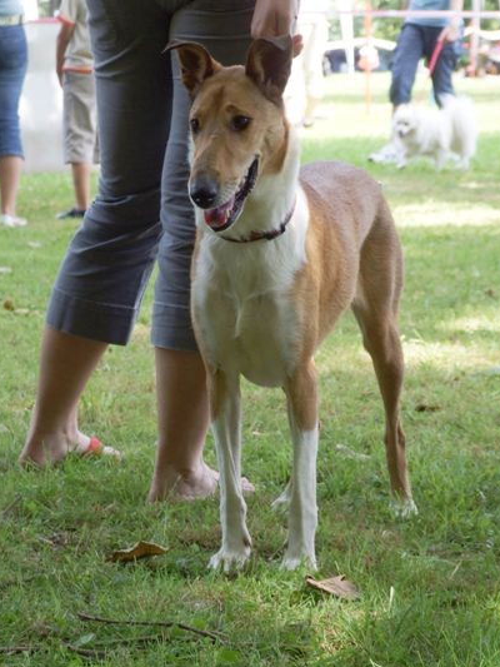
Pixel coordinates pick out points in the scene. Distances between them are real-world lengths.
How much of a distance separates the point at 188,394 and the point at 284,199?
2.96ft

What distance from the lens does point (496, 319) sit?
655 cm

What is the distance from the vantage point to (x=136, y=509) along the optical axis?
12.9ft

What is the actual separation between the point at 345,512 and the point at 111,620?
1.11m

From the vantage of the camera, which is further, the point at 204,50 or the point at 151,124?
the point at 151,124

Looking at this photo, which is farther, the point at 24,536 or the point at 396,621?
the point at 24,536

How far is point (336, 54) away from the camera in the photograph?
47042 millimetres

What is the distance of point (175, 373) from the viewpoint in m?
4.01

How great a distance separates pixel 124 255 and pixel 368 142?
42.8 feet

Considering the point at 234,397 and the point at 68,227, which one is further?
the point at 68,227

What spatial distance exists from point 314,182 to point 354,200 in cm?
16

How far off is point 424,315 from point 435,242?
2318 mm

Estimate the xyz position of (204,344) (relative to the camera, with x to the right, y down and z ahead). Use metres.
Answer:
(-0.13, 0.03, 3.52)

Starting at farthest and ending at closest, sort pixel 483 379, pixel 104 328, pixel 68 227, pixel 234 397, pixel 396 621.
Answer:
pixel 68 227 > pixel 483 379 > pixel 104 328 > pixel 234 397 > pixel 396 621

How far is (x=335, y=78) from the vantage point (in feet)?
131

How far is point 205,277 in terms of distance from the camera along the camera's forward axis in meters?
3.45

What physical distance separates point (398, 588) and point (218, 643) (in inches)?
22.5

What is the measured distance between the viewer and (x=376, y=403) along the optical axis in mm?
5203

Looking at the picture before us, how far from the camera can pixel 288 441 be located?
15.4 ft

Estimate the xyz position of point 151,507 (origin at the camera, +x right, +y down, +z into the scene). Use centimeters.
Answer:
(-31, 54, 393)

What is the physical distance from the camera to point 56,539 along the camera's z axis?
3.72 m

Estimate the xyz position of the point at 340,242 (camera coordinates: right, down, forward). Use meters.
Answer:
(0.28, -0.28, 3.84)

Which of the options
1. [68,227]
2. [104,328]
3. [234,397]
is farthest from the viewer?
[68,227]
